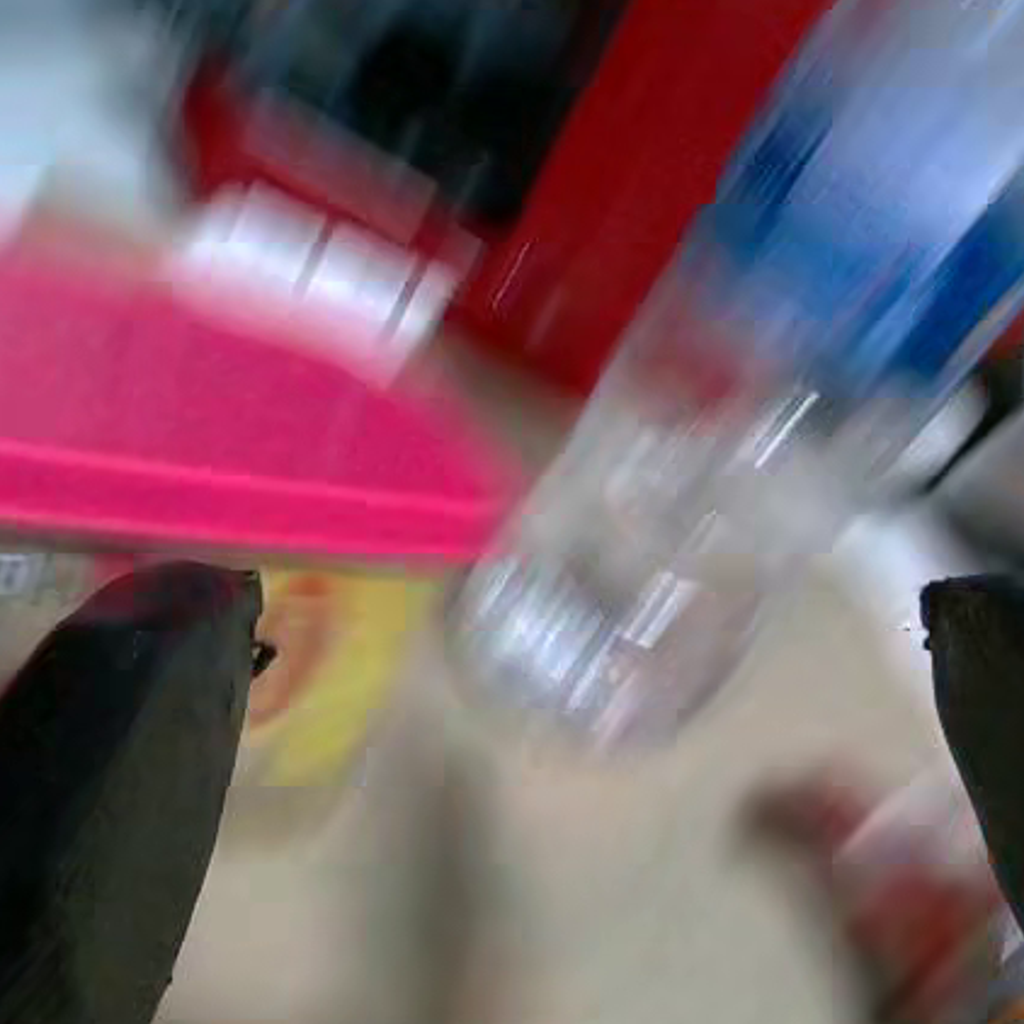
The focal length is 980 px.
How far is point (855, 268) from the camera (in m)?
0.170
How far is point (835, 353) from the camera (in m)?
0.175
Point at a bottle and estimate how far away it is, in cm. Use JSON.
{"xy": [988, 76], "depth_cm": 16.0}
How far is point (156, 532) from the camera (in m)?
0.119
